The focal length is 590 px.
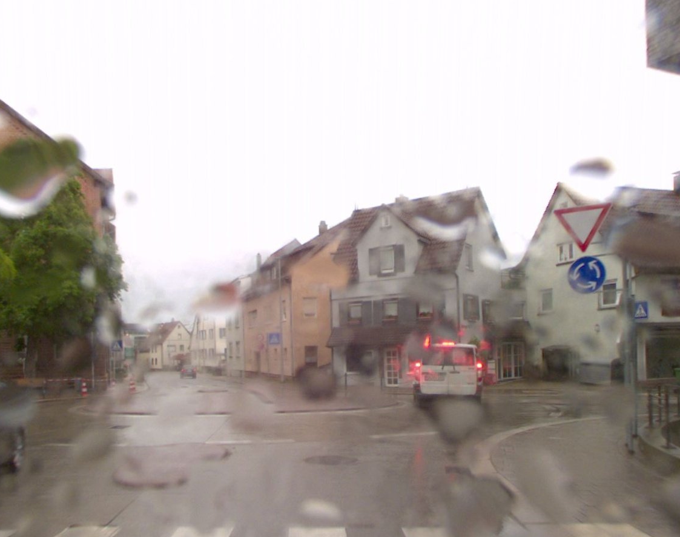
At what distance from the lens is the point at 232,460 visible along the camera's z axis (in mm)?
8201

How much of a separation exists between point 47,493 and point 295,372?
31980 millimetres

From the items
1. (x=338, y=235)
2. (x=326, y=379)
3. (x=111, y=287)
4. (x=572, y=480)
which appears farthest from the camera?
(x=338, y=235)

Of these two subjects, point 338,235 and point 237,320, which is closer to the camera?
point 338,235

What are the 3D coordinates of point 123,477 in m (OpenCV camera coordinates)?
(-2.67, 2.52, 6.68)

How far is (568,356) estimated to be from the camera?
30766mm

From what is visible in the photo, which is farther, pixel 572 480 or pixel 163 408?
pixel 163 408

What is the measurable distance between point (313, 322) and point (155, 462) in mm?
30986

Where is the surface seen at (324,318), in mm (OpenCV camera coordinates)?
(-1164, 3304, 39026)

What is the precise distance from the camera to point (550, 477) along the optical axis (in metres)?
6.94

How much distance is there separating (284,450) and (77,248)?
22375mm

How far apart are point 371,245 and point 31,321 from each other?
16.9 m

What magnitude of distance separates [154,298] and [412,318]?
18.6 m

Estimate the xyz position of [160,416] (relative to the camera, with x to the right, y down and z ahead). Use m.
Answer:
(-4.46, 3.58, 13.78)

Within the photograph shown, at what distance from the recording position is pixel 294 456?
27.8 ft

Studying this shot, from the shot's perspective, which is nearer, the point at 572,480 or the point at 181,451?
the point at 572,480

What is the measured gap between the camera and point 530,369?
34.1 m

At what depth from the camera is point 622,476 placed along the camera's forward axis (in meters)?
7.14

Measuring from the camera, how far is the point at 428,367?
16.1 m

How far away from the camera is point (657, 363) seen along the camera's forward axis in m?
28.2

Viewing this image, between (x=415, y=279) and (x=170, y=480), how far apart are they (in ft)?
77.5

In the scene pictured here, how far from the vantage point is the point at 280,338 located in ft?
124

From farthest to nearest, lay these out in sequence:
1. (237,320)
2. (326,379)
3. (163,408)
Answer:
(237,320) > (326,379) > (163,408)
